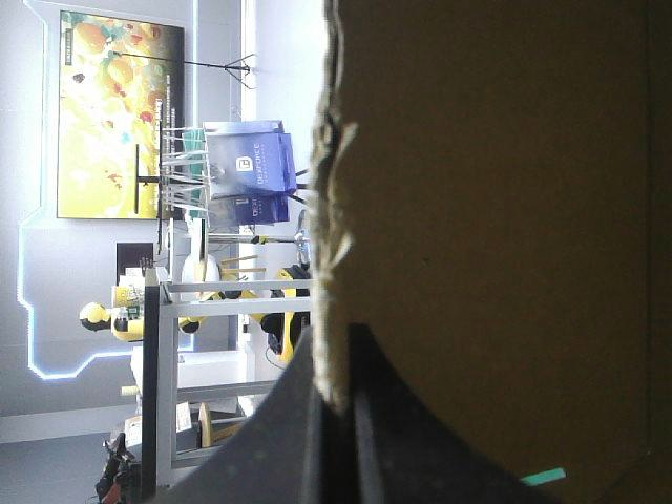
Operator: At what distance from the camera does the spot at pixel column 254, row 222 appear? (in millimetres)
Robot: 2081 millimetres
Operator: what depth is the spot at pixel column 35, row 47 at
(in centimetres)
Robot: 411.8 centimetres
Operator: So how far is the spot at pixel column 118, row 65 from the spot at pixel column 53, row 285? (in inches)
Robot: 71.7 inches
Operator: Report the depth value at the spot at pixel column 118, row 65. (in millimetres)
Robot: 4211 millimetres
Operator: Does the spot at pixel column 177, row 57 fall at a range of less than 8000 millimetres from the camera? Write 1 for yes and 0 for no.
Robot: 1
